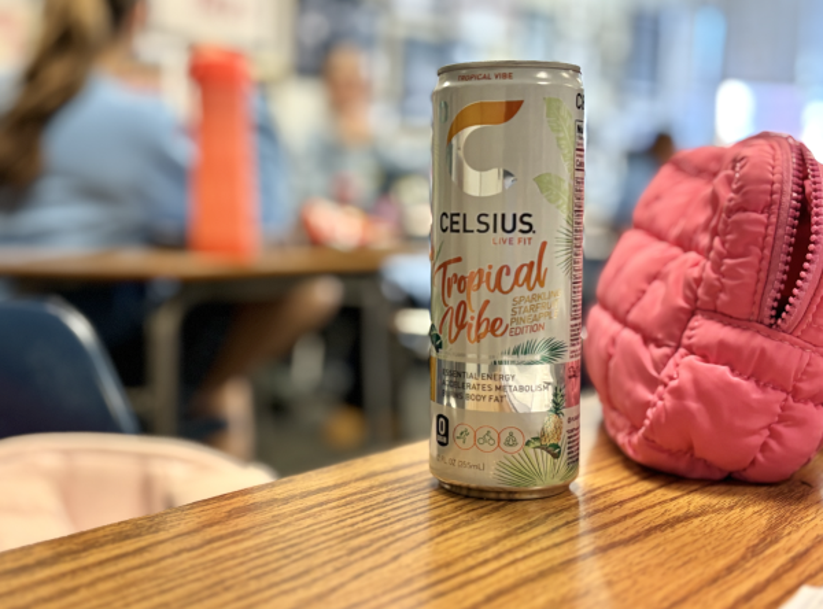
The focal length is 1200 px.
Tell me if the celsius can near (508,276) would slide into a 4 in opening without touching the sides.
yes
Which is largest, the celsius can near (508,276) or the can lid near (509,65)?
The celsius can comes out bigger.
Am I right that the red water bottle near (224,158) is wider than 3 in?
no
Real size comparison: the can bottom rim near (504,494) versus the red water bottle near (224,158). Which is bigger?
Probably the red water bottle.
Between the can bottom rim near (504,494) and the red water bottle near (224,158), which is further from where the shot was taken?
The red water bottle.
